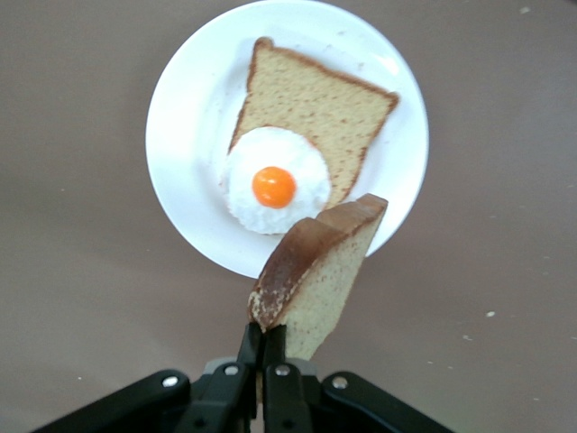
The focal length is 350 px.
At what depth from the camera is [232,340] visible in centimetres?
37.8

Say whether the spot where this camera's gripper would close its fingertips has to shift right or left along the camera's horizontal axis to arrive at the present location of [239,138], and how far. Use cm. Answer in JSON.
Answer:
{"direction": "left", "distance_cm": 3.1}

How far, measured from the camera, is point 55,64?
0.28m

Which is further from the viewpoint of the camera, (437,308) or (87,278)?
(437,308)

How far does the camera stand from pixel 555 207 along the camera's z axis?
1.107 feet

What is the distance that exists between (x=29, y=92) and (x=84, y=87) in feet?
0.15

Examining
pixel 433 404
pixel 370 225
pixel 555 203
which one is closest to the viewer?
pixel 370 225

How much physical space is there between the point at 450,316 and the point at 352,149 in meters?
0.22

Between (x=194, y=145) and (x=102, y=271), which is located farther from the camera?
(x=102, y=271)

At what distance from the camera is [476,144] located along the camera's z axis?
0.32 metres

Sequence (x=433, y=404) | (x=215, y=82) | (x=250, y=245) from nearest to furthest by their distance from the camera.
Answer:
1. (x=215, y=82)
2. (x=250, y=245)
3. (x=433, y=404)

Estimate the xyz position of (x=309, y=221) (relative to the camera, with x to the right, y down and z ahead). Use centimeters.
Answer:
(0.9, 0.2, 16.8)

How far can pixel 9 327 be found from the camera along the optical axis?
36.5cm

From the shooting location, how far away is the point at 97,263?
0.34m

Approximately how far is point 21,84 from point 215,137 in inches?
6.54

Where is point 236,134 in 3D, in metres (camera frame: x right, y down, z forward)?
(-0.044, -0.067, 0.281)

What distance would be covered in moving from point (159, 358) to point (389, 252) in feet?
0.90

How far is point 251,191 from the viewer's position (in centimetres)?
29.3

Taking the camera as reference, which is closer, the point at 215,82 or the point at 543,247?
the point at 215,82

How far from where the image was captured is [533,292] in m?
0.37

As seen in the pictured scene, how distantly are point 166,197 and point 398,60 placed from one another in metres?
0.21

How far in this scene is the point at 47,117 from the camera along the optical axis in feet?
0.97

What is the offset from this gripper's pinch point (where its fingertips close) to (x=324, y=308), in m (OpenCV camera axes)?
(0.028, -0.013, 0.014)

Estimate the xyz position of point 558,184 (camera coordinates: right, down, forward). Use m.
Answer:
(0.255, -0.032, 0.330)

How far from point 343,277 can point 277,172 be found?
12.7 centimetres

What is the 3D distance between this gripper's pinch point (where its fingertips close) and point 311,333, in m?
0.03

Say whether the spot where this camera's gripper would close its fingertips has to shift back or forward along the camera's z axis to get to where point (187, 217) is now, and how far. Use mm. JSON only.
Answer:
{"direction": "forward", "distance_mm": 138}
